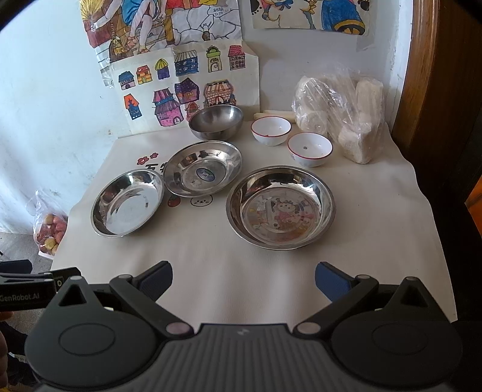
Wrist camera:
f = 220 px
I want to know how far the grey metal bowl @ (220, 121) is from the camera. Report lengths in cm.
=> Maybe 50.6 cm.
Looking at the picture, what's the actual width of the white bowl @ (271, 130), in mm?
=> Roughly 86 mm.
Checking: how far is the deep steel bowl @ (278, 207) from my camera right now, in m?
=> Roughly 0.355 m.
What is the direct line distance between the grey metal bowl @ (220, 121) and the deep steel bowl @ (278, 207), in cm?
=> My estimate is 28.0 cm.
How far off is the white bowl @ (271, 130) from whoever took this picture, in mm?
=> Approximately 496 mm.
